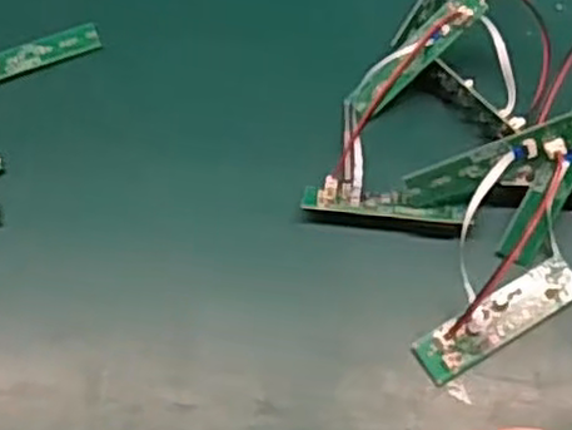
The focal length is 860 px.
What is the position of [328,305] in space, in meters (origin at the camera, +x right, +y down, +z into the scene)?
(0.021, 0.044, 0.415)

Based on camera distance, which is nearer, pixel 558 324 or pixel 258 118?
pixel 558 324

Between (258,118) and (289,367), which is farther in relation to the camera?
(258,118)

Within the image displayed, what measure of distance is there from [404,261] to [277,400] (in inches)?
3.75

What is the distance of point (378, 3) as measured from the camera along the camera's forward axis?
49.7 centimetres

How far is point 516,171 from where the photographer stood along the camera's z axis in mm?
417

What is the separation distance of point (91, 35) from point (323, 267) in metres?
0.194

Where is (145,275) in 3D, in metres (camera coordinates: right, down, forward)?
(-0.070, 0.030, 0.435)

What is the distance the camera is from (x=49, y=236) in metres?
0.445

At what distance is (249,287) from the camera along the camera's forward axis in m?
0.426

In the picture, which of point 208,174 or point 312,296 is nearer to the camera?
point 312,296

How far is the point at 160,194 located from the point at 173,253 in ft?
0.116

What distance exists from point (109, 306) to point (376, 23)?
217 mm

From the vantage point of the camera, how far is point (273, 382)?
39.7cm

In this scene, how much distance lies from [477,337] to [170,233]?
0.165 metres

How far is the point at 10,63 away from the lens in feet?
1.589

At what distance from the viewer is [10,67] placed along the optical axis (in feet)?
1.589

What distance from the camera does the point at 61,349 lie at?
0.414 meters

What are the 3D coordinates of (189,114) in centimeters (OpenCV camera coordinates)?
(-5.3, -5.5, 47.8)

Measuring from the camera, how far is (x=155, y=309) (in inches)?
16.76

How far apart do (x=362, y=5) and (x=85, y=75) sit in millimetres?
161
